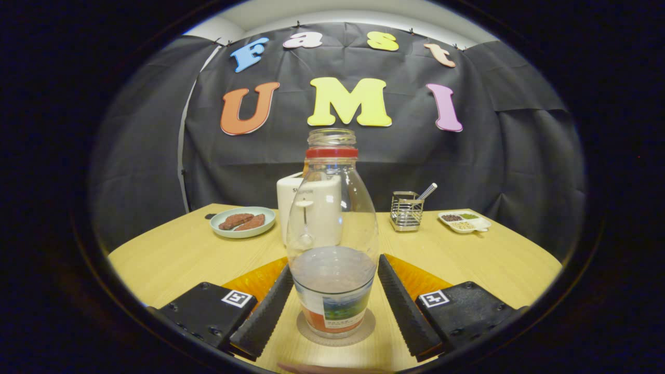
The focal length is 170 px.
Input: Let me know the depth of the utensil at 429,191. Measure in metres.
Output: 0.362 metres
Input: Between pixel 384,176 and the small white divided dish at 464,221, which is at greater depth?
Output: pixel 384,176
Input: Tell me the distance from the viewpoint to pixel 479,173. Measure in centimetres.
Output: 61.4 centimetres
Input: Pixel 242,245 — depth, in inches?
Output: 12.4 inches
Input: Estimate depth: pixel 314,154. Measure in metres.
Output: 0.099 metres
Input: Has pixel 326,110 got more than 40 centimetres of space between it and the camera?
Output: yes
